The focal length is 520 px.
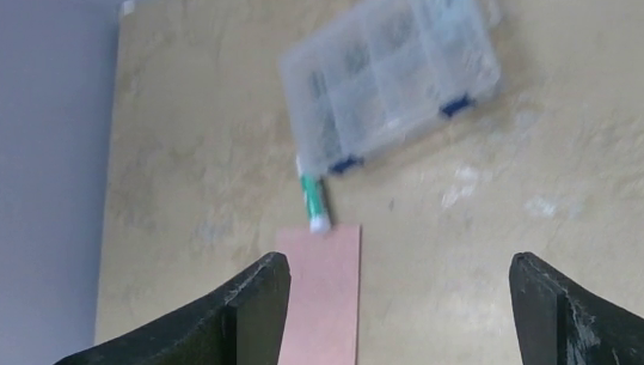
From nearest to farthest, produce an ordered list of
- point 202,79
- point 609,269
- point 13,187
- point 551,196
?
1. point 609,269
2. point 551,196
3. point 202,79
4. point 13,187

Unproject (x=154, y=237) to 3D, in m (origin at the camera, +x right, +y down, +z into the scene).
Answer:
(-0.209, 0.071, 0.698)

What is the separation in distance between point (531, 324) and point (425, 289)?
1.077ft

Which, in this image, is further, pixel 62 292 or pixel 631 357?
pixel 62 292

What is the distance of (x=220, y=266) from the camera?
0.611 meters

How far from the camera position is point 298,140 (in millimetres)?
506

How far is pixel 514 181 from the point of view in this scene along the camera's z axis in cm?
40.6

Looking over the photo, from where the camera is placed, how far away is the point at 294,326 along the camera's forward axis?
52.6 cm

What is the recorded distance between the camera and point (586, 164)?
371mm

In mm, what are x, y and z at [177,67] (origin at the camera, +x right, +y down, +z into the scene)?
(-185, -149, 725)

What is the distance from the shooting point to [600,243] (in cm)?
35.6

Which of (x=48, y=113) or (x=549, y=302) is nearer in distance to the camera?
(x=549, y=302)

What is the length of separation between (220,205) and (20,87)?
34.9cm

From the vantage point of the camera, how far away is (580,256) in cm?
36.3

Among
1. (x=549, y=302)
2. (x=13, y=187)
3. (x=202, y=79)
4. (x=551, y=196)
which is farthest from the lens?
(x=13, y=187)

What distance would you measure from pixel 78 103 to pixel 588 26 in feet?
2.320

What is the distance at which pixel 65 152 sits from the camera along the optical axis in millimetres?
799

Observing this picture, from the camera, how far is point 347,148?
0.467 metres

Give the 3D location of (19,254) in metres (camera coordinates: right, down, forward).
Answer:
(-0.389, 0.095, 0.738)

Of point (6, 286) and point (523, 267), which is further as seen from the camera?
point (6, 286)

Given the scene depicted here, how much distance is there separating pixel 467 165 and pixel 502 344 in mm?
151

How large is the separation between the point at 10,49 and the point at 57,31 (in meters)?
0.073

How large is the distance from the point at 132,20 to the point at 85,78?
11.1 centimetres
